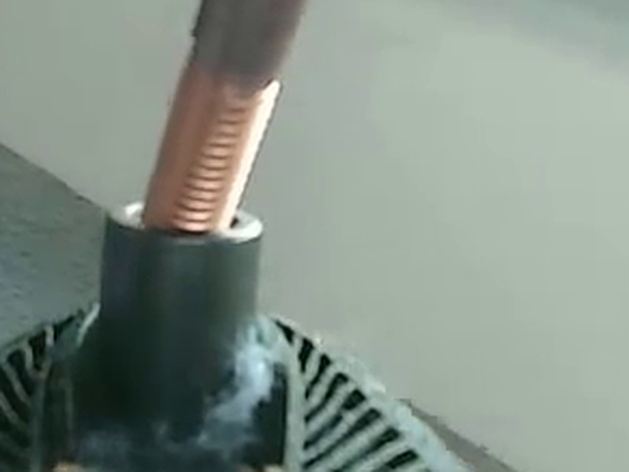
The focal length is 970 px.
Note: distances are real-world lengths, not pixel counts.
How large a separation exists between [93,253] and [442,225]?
20.3 cm

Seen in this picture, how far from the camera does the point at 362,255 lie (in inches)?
21.36

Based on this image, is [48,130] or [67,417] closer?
[67,417]

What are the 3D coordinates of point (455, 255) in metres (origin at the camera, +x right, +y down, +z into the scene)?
(0.073, 0.010, 0.516)

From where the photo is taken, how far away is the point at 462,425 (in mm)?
523

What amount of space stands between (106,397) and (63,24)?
0.58 metres

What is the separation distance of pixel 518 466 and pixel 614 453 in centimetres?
4.8

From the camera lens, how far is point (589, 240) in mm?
481

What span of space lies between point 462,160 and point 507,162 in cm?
2.3

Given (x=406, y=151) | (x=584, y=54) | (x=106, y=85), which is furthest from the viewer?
(x=106, y=85)

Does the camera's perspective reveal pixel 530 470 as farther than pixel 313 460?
Yes

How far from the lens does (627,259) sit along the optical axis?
0.47 meters

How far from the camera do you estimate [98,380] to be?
109mm

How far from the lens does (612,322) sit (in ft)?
1.57

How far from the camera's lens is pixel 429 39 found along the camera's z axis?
51.0 centimetres

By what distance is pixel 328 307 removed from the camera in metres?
0.56

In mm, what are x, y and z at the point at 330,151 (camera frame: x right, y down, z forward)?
(9, -47, 547)

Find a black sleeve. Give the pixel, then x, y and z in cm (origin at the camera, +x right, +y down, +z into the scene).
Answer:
(179, 324), at (-1.4, 0.9, 10.4)
